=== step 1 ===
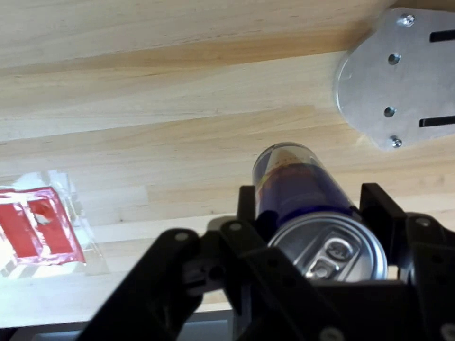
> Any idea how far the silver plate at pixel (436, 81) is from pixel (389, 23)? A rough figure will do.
10 centimetres
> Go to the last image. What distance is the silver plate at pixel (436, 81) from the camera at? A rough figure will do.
45 centimetres
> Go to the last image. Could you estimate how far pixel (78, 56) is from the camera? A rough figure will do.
47 centimetres
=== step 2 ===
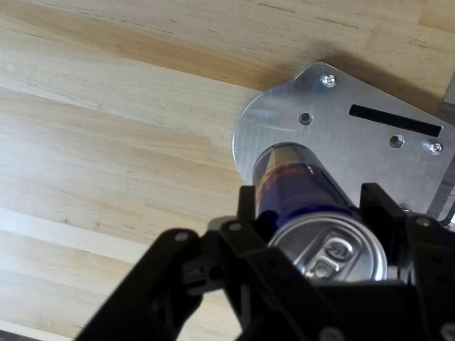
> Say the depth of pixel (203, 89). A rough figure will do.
40 centimetres
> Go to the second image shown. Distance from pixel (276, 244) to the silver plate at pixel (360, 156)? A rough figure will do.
29 centimetres
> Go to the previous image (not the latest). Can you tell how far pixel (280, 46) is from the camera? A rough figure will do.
45 centimetres
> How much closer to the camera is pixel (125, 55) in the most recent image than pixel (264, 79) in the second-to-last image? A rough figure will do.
8 centimetres
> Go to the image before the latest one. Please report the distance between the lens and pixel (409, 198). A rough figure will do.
54 centimetres
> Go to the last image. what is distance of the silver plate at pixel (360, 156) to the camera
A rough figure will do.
38 centimetres
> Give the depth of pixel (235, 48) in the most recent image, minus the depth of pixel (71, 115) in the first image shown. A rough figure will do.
-13 centimetres
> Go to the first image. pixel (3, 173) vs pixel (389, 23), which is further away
pixel (3, 173)
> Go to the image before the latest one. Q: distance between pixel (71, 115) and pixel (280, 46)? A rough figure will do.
31 centimetres
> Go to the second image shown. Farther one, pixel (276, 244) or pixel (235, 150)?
pixel (235, 150)
